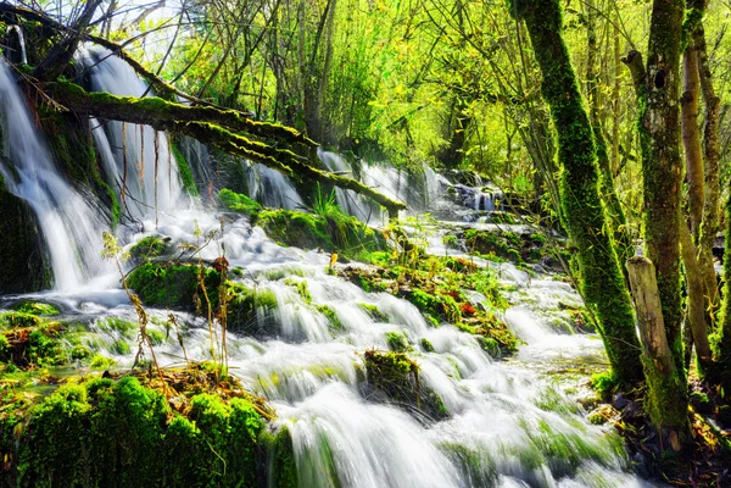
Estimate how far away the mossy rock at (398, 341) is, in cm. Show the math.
Endpoints: (386, 342), (409, 342)
True size ≈ 23.8 cm
Size in the image = 409 − 386 = 23 px
Focal length ≈ 510 px
Depth = focal length × true size / size in the image = 510 × 23.8 / 23 = 527.7 cm
